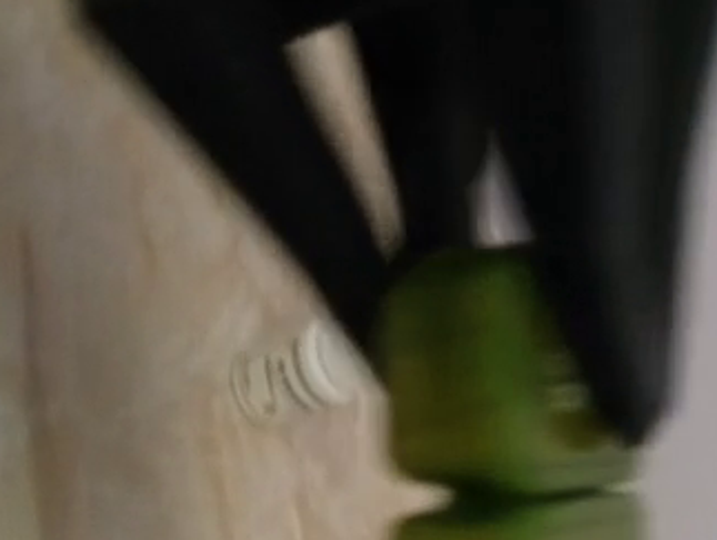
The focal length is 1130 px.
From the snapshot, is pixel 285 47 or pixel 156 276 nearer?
pixel 285 47

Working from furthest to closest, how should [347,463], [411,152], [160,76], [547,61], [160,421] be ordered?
1. [347,463]
2. [160,421]
3. [411,152]
4. [160,76]
5. [547,61]

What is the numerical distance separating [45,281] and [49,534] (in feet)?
0.290

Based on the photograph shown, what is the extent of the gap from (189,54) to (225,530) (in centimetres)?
31.4

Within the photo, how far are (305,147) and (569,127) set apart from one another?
0.126 ft

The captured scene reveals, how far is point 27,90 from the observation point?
1.355ft

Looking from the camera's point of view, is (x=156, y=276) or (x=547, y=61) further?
(x=156, y=276)

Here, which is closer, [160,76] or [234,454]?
[160,76]

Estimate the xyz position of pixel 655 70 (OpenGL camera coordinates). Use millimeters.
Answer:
(39, 26, -144)

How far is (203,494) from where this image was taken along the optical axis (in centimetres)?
41.4

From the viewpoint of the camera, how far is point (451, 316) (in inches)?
5.13

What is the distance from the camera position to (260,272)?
0.500m

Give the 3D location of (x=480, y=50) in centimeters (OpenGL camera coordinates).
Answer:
(1.2, 2.2, -11.0)

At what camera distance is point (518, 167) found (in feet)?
0.385

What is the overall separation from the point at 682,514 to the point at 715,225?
0.600 feet

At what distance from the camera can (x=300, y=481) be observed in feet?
1.533

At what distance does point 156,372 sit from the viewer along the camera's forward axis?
1.372 ft

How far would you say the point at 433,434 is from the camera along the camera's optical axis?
0.131 meters

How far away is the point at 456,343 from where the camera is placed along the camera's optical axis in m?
0.129

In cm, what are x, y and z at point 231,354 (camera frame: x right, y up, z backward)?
(-5.1, -3.4, -46.0)

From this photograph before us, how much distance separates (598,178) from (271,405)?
343 millimetres

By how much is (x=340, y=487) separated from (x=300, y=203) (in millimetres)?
366

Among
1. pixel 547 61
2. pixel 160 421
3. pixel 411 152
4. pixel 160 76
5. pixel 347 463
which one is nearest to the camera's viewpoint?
pixel 547 61
